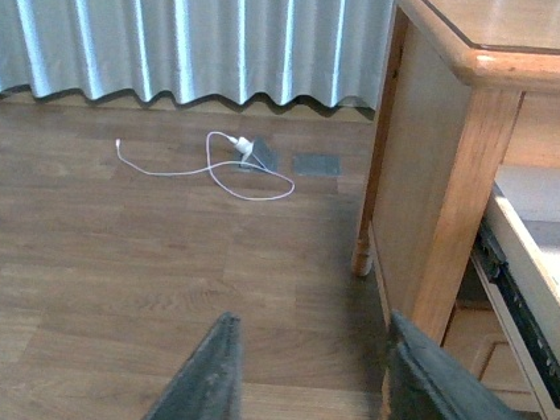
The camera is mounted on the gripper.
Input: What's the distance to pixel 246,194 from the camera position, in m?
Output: approximately 1.216 m
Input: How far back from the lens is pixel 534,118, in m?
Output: approximately 0.406 m
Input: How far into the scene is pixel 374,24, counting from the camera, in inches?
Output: approximately 59.4 in
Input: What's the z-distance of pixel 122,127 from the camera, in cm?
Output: approximately 149.0 cm
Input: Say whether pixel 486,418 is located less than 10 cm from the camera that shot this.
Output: yep
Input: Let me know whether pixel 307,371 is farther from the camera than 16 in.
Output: yep
